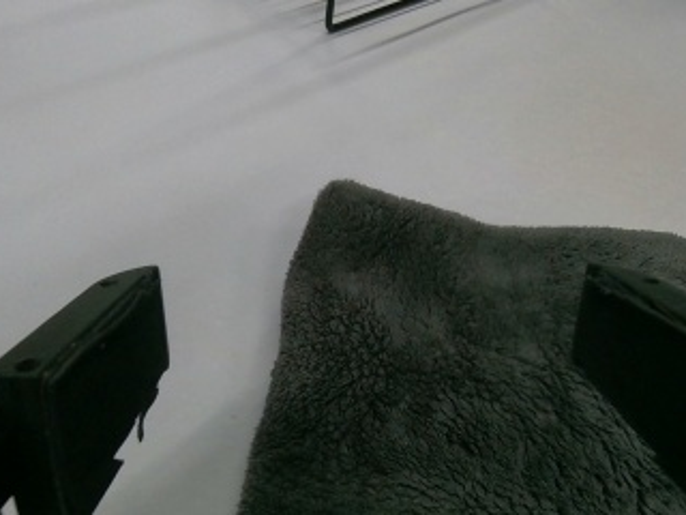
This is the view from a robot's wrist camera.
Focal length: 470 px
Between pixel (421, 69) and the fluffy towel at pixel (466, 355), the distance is 18.9cm.
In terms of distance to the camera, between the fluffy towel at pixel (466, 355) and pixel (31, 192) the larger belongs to pixel (31, 192).
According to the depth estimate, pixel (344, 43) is 27.3cm from the camera.
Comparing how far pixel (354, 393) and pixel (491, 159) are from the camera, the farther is pixel (491, 159).
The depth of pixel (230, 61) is 24.7cm.
